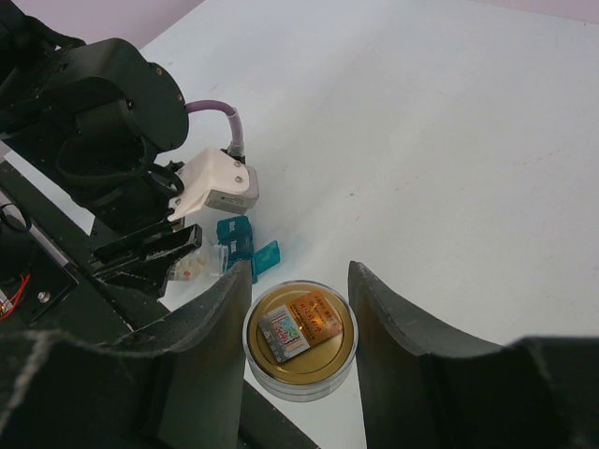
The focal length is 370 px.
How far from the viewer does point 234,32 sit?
28.30 inches

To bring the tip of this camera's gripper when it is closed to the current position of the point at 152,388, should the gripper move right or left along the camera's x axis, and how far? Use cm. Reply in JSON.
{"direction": "left", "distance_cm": 2.1}

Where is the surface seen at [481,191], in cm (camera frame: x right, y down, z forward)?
(21.2, -4.3, 43.5)

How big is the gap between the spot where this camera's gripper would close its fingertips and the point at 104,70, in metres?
0.16

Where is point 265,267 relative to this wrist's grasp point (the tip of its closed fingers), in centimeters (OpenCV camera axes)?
(-4.1, 2.7, 25.3)

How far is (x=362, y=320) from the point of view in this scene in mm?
117

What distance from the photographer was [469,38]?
58.1cm

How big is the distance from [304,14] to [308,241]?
50.6cm

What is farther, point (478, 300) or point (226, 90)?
point (226, 90)

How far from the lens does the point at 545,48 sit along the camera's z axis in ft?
1.76

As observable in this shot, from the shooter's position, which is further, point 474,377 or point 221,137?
point 221,137

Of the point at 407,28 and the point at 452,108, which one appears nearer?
the point at 452,108

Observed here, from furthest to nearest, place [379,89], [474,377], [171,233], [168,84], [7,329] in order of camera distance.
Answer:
[379,89] > [7,329] > [171,233] > [168,84] > [474,377]

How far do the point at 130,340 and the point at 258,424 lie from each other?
322 millimetres

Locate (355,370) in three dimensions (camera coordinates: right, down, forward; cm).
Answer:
(5.0, 14.1, 35.7)

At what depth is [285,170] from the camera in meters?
0.51

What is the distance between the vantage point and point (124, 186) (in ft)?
0.89

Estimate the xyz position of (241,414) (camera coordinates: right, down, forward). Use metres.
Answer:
(-0.061, 0.184, 0.356)

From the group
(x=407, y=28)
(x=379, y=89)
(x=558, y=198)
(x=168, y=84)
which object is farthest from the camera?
(x=407, y=28)

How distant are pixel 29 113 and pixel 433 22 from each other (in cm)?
62.6

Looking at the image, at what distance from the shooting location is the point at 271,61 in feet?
2.12

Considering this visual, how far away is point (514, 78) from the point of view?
519 mm

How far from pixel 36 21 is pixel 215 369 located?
271 millimetres

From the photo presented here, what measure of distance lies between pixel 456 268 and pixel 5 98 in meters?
0.40

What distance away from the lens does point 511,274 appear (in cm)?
37.7

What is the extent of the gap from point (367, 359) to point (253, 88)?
58.7 centimetres

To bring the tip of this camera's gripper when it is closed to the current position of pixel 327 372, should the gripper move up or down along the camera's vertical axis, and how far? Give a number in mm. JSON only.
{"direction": "down", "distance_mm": 28}
